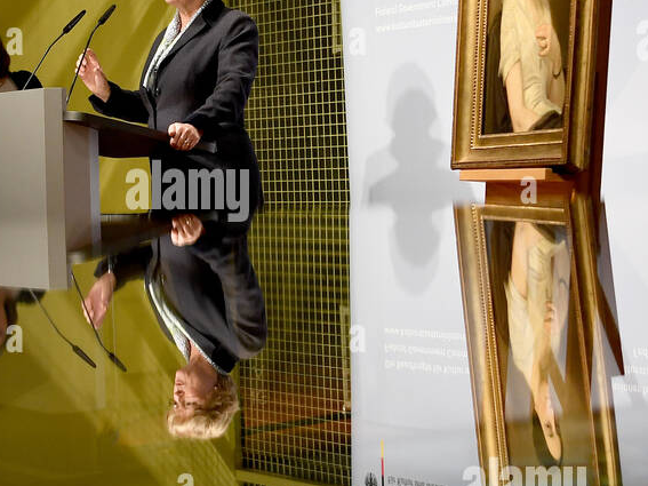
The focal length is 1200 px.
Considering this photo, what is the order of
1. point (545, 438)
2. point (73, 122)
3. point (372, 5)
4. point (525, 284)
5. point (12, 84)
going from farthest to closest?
point (372, 5) → point (12, 84) → point (73, 122) → point (525, 284) → point (545, 438)

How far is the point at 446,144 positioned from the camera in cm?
630

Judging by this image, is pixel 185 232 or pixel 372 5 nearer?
pixel 185 232

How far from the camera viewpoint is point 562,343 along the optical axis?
163 centimetres

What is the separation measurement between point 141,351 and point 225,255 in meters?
1.75

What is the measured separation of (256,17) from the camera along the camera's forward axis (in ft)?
25.7

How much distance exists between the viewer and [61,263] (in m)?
2.98

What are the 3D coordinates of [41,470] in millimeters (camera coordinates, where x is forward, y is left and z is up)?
(1022, 245, -198)

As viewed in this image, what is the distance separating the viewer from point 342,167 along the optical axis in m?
7.27

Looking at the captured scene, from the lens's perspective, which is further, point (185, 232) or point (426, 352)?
point (185, 232)

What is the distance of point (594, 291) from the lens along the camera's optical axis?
86.8 inches

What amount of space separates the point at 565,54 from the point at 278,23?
3650mm

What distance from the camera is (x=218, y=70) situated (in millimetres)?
4119

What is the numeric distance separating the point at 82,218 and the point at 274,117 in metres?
3.93

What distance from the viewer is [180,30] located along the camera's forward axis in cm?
431

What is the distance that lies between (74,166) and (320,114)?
3.88 meters

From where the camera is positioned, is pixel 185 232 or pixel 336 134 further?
pixel 336 134

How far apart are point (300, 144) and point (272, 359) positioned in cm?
583

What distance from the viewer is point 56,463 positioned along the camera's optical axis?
1.05 metres

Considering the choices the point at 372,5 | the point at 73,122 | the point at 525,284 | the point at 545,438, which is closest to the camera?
the point at 545,438

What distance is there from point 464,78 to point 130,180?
3.54 metres

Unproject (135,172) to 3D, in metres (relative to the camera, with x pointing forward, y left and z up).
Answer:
(7.93, 1.26, 0.47)

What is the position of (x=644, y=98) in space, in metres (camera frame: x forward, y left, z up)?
(5.43, -1.39, 0.63)
